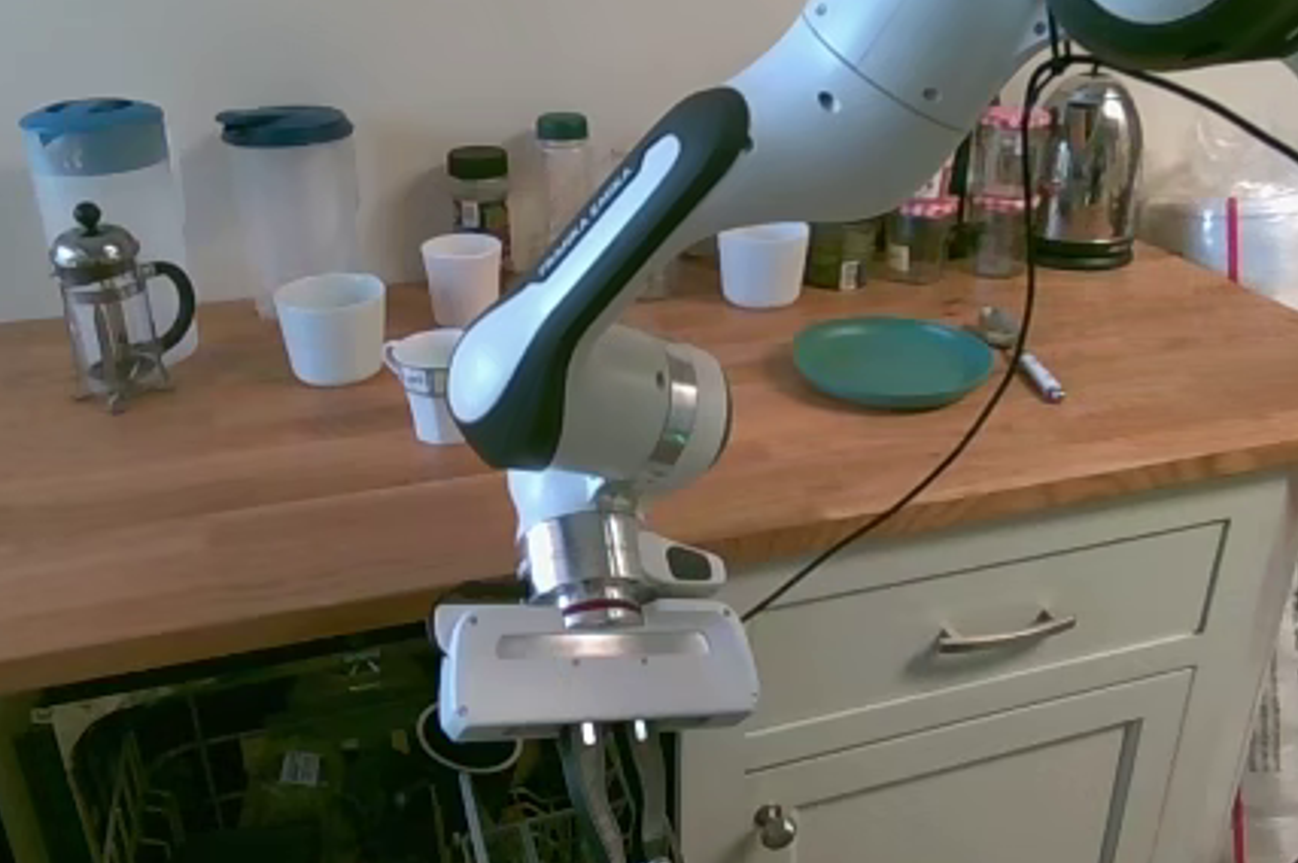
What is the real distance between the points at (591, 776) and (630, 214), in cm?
32.6
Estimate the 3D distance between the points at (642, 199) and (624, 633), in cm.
27.9
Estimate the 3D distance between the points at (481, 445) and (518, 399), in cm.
4.3
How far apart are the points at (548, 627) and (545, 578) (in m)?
0.030
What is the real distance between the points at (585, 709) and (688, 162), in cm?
32.7
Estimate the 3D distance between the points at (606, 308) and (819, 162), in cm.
13.6
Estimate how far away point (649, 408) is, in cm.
71.1
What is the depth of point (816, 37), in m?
0.617
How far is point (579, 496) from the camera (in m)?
0.769
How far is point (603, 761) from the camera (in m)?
0.712
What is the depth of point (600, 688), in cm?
72.8
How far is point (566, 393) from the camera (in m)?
0.675
